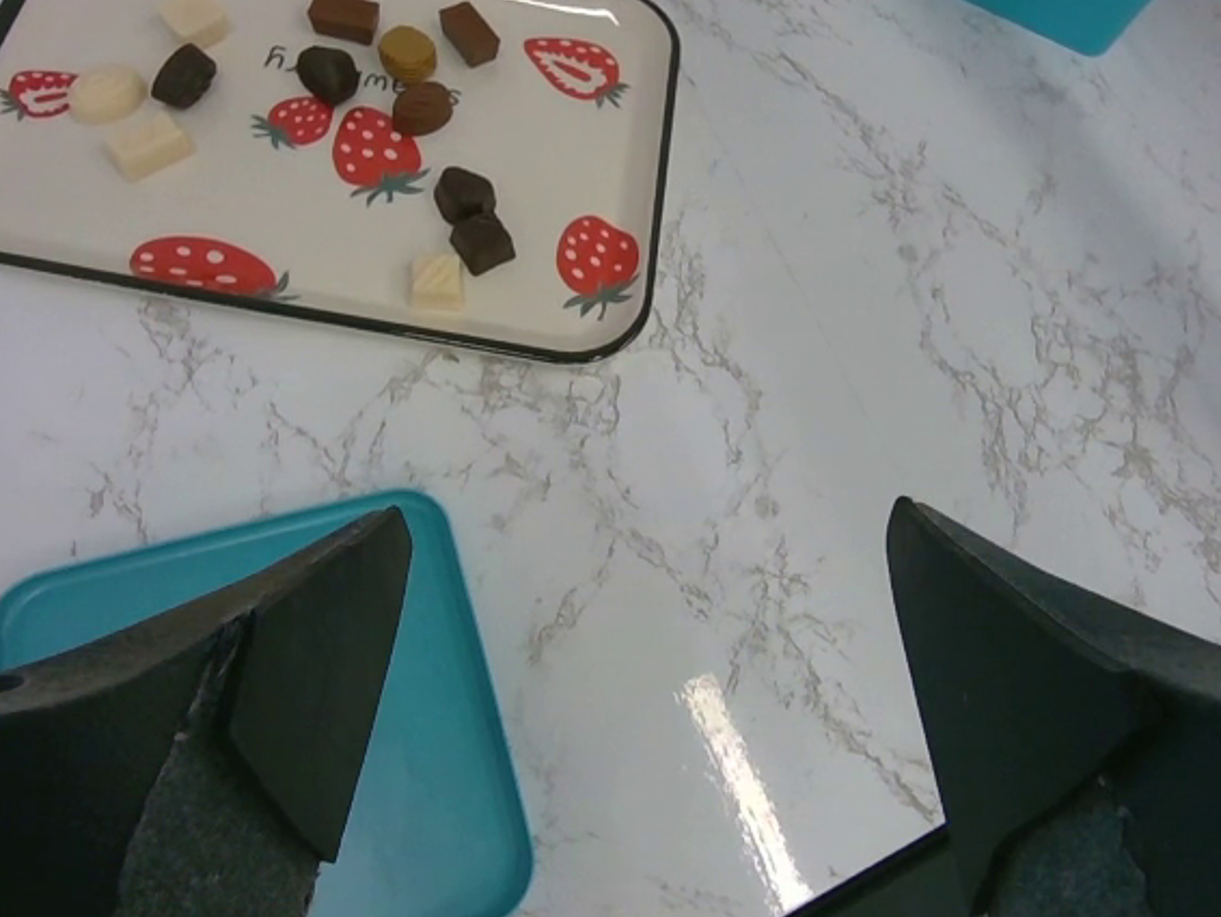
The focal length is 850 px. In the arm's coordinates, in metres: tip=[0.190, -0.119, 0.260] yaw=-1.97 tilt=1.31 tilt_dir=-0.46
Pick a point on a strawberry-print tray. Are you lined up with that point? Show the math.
Strawberry-print tray: pixel (298, 212)
Going straight down, the gripper lands at: (537, 694)
Error right in the image ≈ -0.135 m
Error up in the image ≈ 0.235 m
Image right, in the arm's axes = (cos(yaw), sin(yaw)) = (cos(-1.97), sin(-1.97)) = (-0.389, -0.921)
Image up, in the arm's axes = (-sin(yaw), cos(yaw)) = (0.921, -0.389)
Move = error right * image right + error up * image up = -0.135 * (-0.389, -0.921) + 0.235 * (0.921, -0.389) = (0.269, 0.033) m
New position = tip + move = (0.190, -0.119) + (0.269, 0.033) = (0.459, -0.086) m
Length of the move = sqrt(0.269^2 + 0.033^2) = 0.271 m
Lined up (within 0.02 m)? 0.271 >= 0.02, so no
